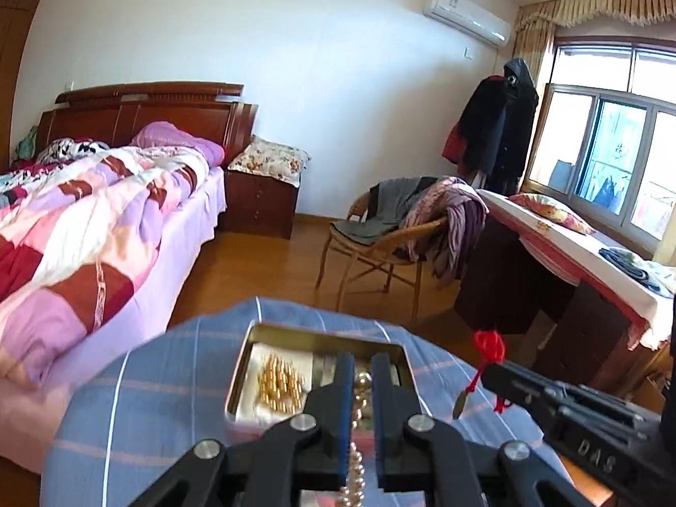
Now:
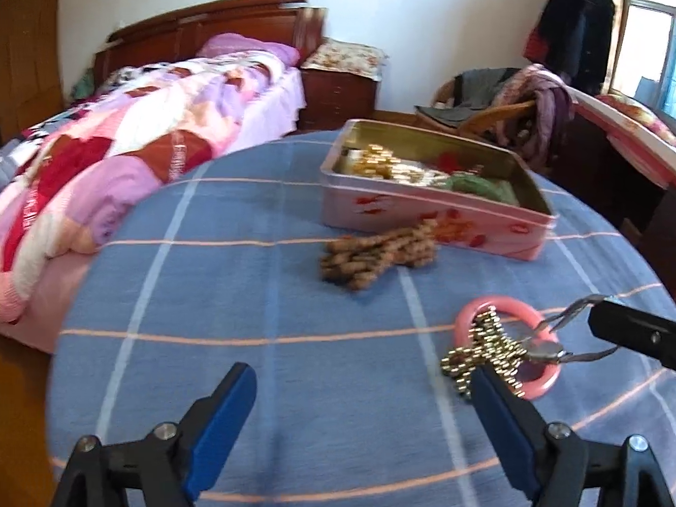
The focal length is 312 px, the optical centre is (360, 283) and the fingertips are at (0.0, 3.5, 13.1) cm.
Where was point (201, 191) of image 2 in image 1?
[123, 398]
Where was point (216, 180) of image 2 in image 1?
[135, 385]
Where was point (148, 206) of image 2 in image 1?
[83, 402]
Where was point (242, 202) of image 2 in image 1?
[158, 414]
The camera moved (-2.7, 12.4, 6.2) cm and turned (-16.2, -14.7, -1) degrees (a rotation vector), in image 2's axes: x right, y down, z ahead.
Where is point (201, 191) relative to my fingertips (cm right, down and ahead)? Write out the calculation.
Match in image 1: (123, 398)
Lens distortion: too large to triangulate
Depth by eye ~ 26.0 cm
Right of the camera ~ -15.1 cm
Down from the camera ~ -8.8 cm
Offset = (right, down, depth) - fingertips = (-15.1, -8.8, 26.0) - (0.0, 3.5, 13.1) = (-15.1, -12.3, 12.9) cm
Between the fingers? no
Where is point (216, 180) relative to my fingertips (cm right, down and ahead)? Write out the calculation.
Match in image 1: (135, 385)
Lens distortion: too large to triangulate
Depth by eye ~ 27.5 cm
Right of the camera ~ -14.4 cm
Down from the camera ~ -10.3 cm
Offset = (right, down, depth) - fingertips = (-14.4, -10.3, 27.5) - (0.0, 3.5, 13.1) = (-14.4, -13.8, 14.4) cm
Between the fingers? no
